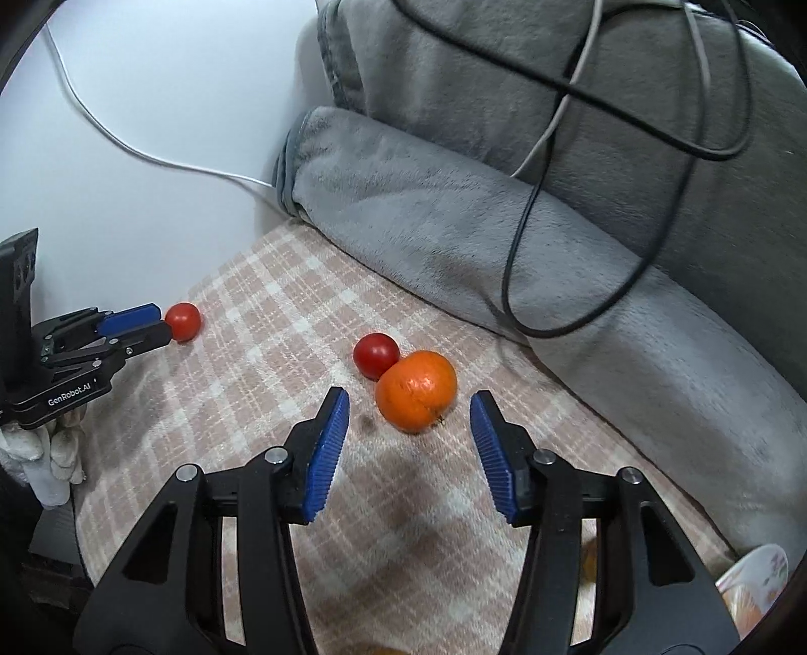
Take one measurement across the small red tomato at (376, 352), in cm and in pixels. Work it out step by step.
Actual size ≈ 2.5 cm
Endpoints: (358, 370), (391, 338)
Size in pixels = sqrt((391 - 358)^2 + (370 - 338)^2) = 46 px
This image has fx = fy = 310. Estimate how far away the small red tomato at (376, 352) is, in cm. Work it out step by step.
Distance from the camera = focal length * actual size / size in pixels = 310 * 2.5 / 46 = 16.8 cm
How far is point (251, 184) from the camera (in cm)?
25.0
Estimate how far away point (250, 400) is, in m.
0.173
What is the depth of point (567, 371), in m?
0.144
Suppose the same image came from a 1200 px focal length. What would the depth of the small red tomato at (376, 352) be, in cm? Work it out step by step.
Distance from the camera = focal length * actual size / size in pixels = 1200 * 2.5 / 46 = 65.2 cm
